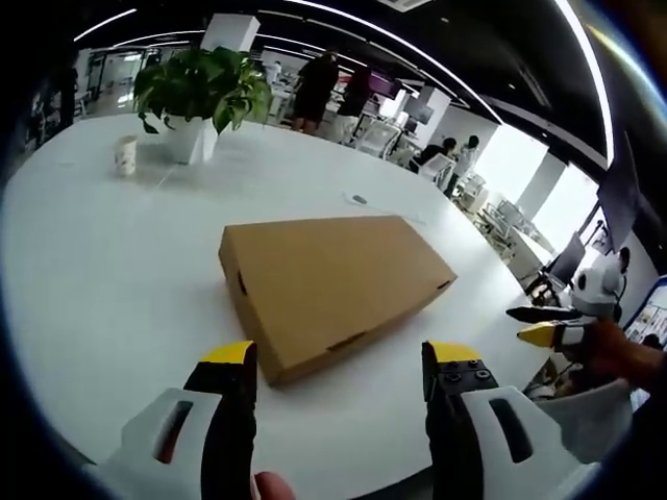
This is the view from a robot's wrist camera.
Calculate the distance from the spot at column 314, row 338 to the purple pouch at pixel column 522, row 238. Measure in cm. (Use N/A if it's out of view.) N/A
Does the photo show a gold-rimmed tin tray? no
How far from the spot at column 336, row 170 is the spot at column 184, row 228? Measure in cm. 53.5 cm
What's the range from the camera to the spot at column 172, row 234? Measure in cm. 26.8 cm
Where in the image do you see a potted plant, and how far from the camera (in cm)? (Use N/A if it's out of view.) column 200, row 97, 29.8 cm
